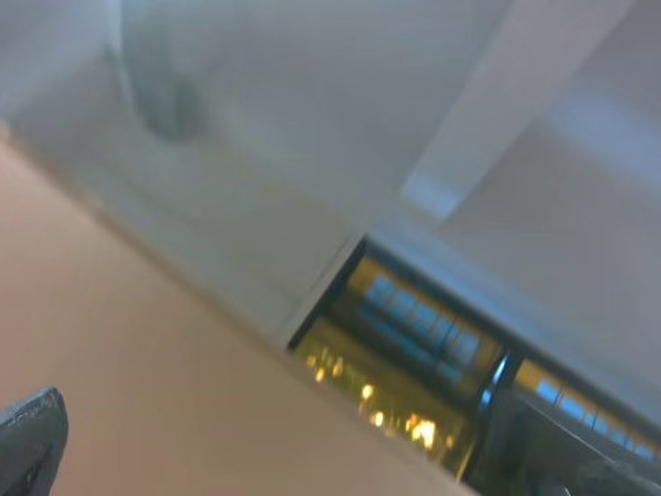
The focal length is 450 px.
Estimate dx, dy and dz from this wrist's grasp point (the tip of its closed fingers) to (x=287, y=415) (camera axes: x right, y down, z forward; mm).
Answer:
(-71, 275, 729)

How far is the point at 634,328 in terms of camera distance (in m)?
2.443

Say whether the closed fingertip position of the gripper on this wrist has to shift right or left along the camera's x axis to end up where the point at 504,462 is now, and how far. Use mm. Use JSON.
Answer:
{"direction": "right", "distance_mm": 46}

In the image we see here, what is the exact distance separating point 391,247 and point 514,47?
1449 millimetres

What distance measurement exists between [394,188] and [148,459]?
78.28 inches

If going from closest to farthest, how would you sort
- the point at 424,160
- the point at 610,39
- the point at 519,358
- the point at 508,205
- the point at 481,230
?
1. the point at 610,39
2. the point at 424,160
3. the point at 508,205
4. the point at 481,230
5. the point at 519,358

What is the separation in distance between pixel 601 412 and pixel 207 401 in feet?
9.189

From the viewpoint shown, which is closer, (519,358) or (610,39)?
(610,39)

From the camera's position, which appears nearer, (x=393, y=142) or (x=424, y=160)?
(x=424, y=160)

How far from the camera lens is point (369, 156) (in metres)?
2.416

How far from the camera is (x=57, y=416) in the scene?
8.9cm

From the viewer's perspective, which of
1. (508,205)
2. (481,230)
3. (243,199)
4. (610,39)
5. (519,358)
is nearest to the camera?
(610,39)

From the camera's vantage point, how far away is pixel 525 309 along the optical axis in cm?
265.4

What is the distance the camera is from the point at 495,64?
1.564m

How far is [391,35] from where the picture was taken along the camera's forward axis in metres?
1.925

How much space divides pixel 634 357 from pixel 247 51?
103.09 inches

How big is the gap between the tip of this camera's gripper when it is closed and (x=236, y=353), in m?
0.789

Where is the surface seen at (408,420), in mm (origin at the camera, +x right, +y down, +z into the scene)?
(434, 978, 2581)

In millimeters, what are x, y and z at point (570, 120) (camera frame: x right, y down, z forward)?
(960, -513, 1890)

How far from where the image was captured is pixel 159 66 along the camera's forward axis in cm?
245.4

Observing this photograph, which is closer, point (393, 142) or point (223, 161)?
point (393, 142)

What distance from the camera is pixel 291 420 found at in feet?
2.691

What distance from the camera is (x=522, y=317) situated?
8.881 feet

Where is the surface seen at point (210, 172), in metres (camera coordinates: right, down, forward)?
(-0.720, -0.448, 2.608)

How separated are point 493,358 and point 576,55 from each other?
6.230 feet

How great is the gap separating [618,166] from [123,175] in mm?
2431

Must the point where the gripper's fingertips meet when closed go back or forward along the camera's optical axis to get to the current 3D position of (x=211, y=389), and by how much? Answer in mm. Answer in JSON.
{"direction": "forward", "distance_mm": 712}
